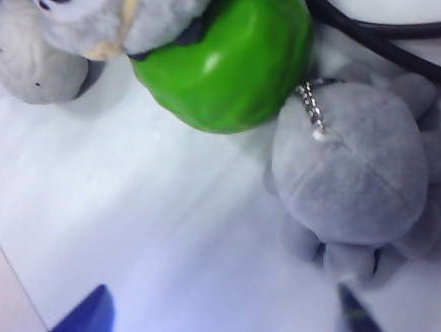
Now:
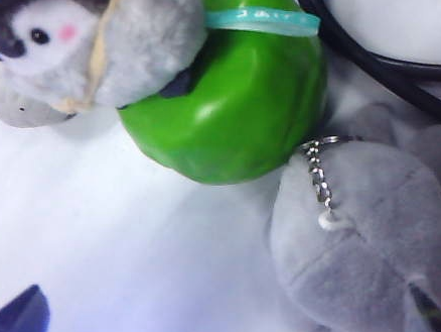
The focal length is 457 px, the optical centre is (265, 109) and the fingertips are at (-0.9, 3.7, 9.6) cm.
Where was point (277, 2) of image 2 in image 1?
out of view
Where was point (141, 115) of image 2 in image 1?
[158, 67]
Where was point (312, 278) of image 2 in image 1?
[309, 184]
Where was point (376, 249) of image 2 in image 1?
[360, 156]
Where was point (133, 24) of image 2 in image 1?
out of view
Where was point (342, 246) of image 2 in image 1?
[333, 156]
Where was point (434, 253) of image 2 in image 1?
[407, 160]
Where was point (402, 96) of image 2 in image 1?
[377, 52]
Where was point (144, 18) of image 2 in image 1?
out of view
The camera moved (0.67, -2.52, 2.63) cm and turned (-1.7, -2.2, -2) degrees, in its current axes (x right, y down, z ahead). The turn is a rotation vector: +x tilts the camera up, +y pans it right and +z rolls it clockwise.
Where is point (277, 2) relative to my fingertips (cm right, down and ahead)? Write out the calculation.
Match in image 1: out of view, so can't triangulate
Estimated depth ≈ 15.2 cm
Right of the camera = (x - centre x) · depth / focal length = (277 - 265) · 15.2 / 457 = 0.4 cm
Down from the camera = (y - centre y) · depth / focal length = (2 - 109) · 15.2 / 457 = -3.6 cm
From the fingertips = (right, down, depth) - fingertips = (0.4, -3.6, 15.2) - (-0.9, 3.7, 9.6) = (1.3, -7.3, 5.6) cm
Between the fingers? no
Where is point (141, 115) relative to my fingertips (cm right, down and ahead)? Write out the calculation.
Match in image 1: (158, 67)
Lens distortion: small
Without the rotation = (158, 67) rotated by (1.7, 2.2, 2) degrees = (178, 50)
Disparity in y = 50 - 115 = -65 px
Pixels from centre = 50 - 109 = -59 px
Depth = (focal length · move down - pixels from centre · move ahead) / disparity = (457 · (-2.52) - (-59) · 2.63) / (-65) = (-1151.64 - (-155.17)) / (-65) = -996.47 / (-65) = 15.3 cm
Right of the camera = (x - centre x) · depth / focal length = (141 - 265) · 15.3 / 457 = -4.2 cm
Down from the camera = (y - centre y) · depth / focal length = (115 - 109) · 15.3 / 457 = 0.2 cm
From the fingertips = (right, down, depth) - fingertips = (-4.2, 0.2, 15.3) - (-0.9, 3.7, 9.6) = (-3.3, -3.5, 5.7) cm
Between the fingers? no
